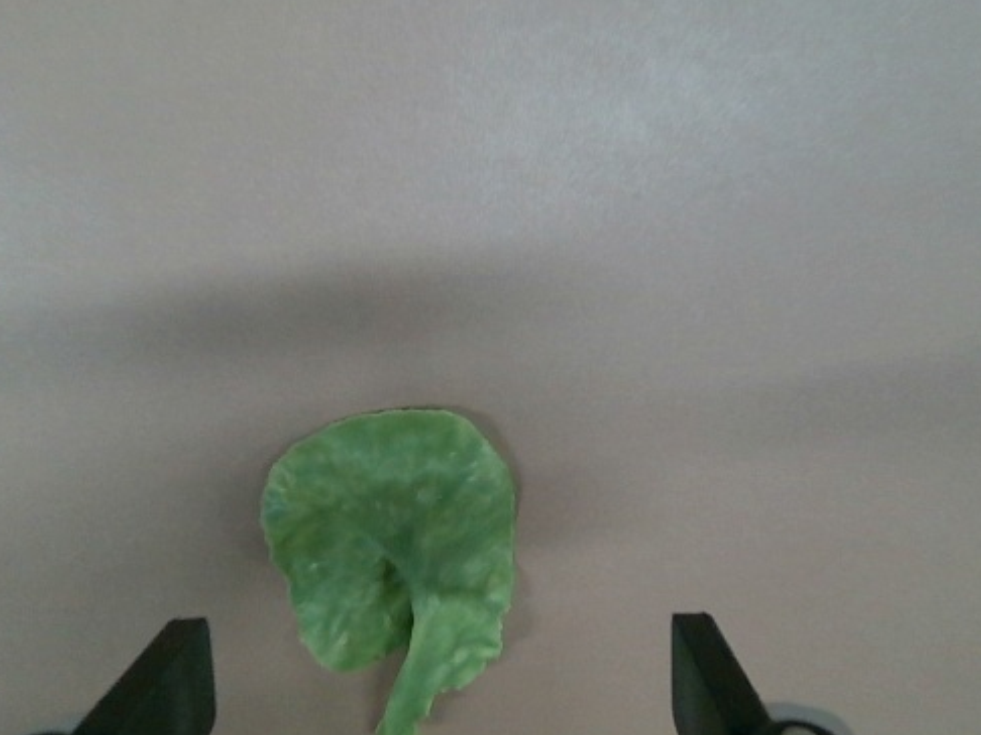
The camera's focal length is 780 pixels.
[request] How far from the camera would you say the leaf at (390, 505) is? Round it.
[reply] about 30 cm
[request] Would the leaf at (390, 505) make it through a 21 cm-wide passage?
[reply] yep
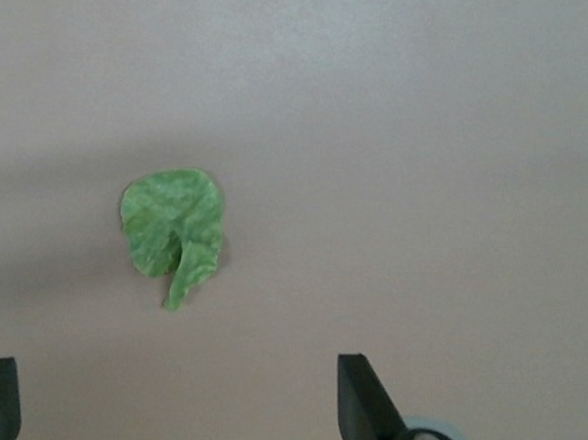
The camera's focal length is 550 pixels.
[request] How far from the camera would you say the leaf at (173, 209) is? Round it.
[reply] about 54 cm
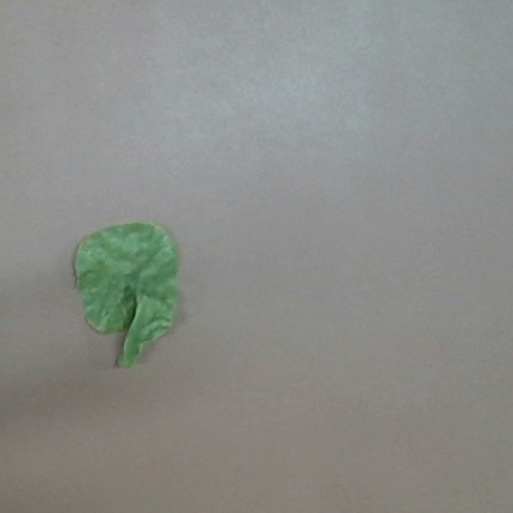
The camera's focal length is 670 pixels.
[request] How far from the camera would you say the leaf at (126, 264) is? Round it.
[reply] about 64 cm
